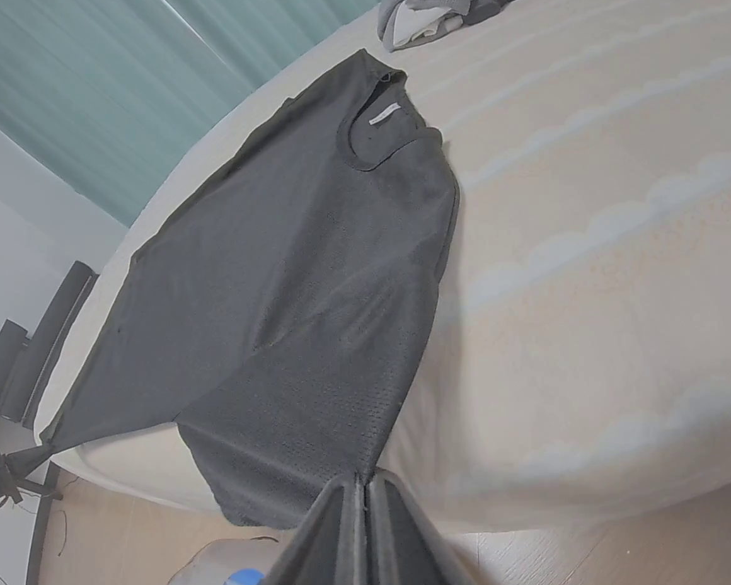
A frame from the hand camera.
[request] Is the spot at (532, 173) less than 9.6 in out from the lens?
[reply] Yes.
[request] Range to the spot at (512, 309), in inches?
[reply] 5
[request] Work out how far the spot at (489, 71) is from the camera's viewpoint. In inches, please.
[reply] 9
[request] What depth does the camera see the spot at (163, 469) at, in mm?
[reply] 222
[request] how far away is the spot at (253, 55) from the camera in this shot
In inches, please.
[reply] 55
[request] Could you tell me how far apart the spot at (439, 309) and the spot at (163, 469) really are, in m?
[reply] 0.26
